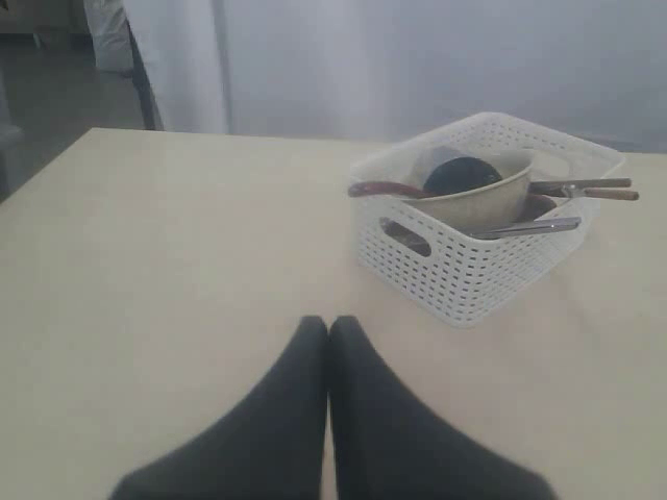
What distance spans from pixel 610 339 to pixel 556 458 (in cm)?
12.8

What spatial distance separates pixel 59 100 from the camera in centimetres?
271.4

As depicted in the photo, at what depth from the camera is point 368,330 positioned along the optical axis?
15.72 inches

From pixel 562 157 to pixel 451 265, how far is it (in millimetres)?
205

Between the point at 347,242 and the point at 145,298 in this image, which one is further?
the point at 347,242

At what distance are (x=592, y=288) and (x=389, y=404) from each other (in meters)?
0.43

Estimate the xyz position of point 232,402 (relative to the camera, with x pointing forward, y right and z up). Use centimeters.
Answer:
(34.3, -6.6, -11.7)

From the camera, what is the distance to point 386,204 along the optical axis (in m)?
0.38

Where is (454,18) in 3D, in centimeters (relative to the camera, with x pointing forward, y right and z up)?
(81.4, 19.4, 32.9)

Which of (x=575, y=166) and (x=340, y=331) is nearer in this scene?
(x=340, y=331)

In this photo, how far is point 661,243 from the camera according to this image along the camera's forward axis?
511 mm

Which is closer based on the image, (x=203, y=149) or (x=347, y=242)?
(x=347, y=242)

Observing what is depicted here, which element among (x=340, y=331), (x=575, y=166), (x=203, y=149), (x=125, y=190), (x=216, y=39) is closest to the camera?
(x=340, y=331)

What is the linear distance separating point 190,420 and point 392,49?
2.285 feet

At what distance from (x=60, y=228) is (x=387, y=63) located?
579mm

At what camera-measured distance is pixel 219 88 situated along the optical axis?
904 millimetres

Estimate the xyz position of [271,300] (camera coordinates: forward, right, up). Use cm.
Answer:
(42.8, -5.0, -6.1)

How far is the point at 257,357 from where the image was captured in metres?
0.38

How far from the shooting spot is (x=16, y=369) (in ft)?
1.19

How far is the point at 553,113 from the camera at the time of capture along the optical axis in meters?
0.88

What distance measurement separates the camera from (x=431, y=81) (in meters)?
0.88

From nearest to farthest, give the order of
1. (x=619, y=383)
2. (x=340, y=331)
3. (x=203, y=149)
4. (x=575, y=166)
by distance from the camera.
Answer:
(x=340, y=331) < (x=619, y=383) < (x=575, y=166) < (x=203, y=149)

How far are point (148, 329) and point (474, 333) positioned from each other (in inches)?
9.92
